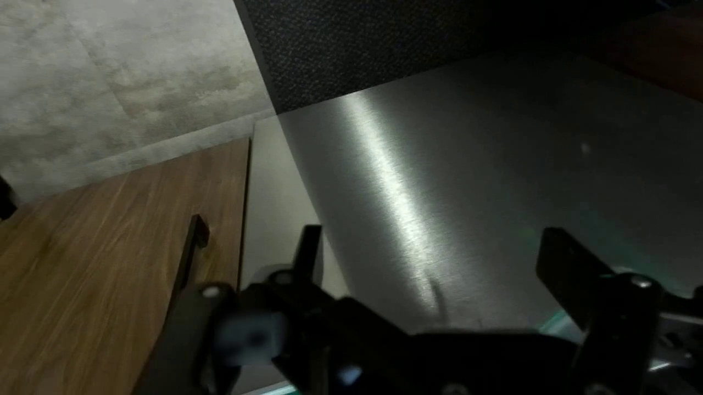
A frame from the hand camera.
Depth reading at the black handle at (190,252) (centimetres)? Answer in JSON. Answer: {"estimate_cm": 47.0}
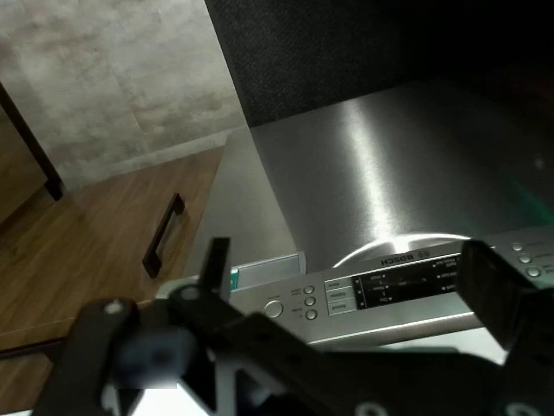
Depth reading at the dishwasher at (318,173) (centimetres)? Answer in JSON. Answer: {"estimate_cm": 73.6}
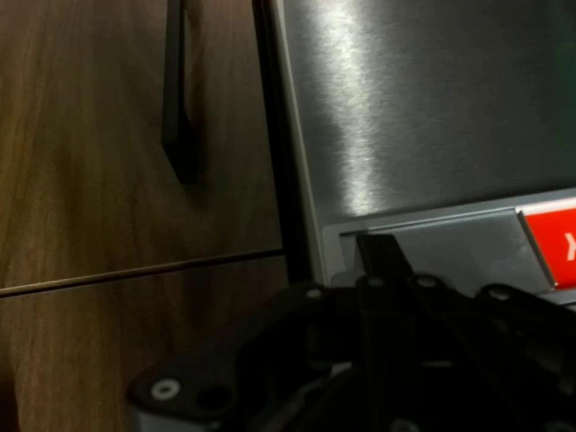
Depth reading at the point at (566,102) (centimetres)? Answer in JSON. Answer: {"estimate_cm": 23.5}
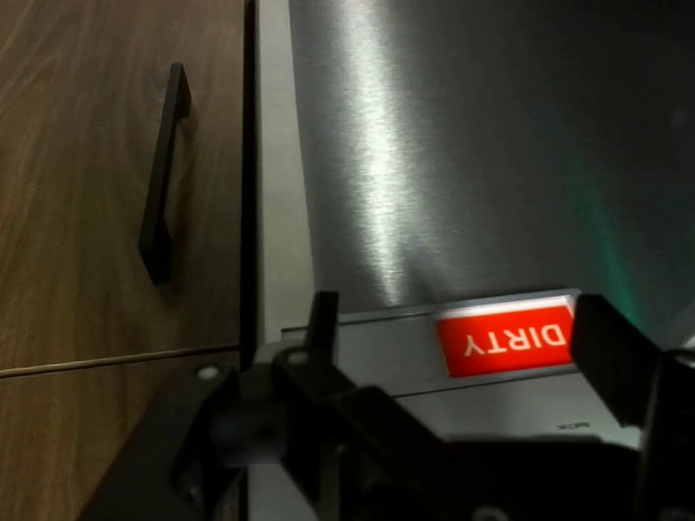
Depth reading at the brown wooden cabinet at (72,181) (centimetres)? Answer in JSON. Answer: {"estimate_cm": 40.6}
